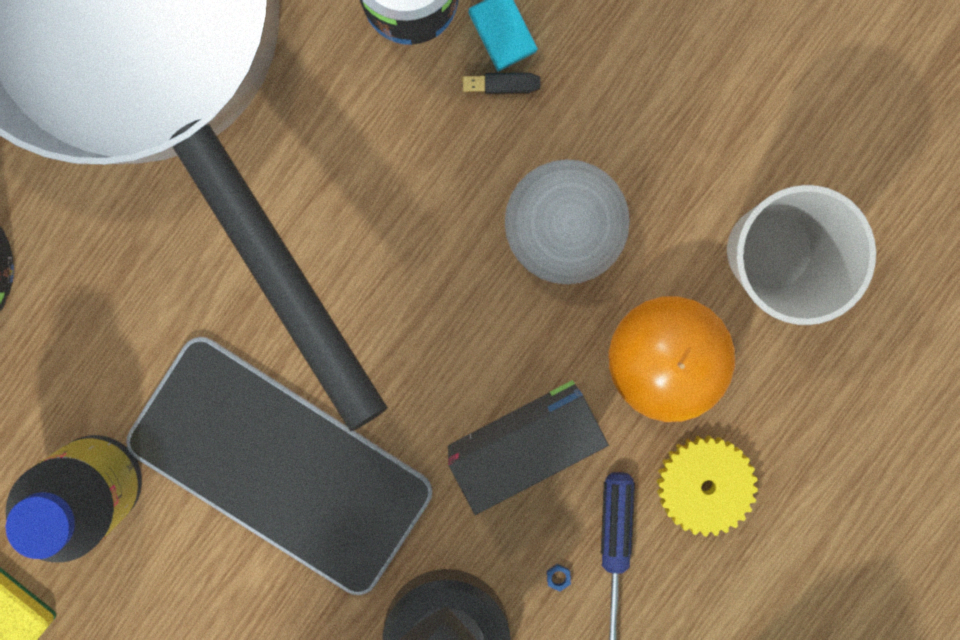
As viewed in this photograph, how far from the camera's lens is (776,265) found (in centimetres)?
93.8

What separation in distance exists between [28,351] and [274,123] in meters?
0.186

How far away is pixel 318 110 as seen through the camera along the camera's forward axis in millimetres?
931

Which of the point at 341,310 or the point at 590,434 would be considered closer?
the point at 590,434

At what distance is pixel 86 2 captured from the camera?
3.018 ft

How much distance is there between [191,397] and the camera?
0.932m

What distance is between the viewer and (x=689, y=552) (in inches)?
37.52

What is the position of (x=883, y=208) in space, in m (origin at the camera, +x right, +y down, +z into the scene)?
(0.225, -0.062, 0.942)

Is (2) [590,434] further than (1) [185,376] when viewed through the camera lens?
No

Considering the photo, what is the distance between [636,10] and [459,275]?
0.577ft

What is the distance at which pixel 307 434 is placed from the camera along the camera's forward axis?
0.935m

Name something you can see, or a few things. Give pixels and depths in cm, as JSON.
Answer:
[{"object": "nut", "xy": [560, 585], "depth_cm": 94.7}, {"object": "block", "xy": [502, 31], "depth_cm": 90.8}]

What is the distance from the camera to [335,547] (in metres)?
0.940

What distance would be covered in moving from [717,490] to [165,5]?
404 mm

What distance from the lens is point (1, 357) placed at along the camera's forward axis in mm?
937

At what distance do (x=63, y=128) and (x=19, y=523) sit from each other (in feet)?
0.769

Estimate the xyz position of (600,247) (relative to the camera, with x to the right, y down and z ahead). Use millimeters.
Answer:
(63, -38, 880)
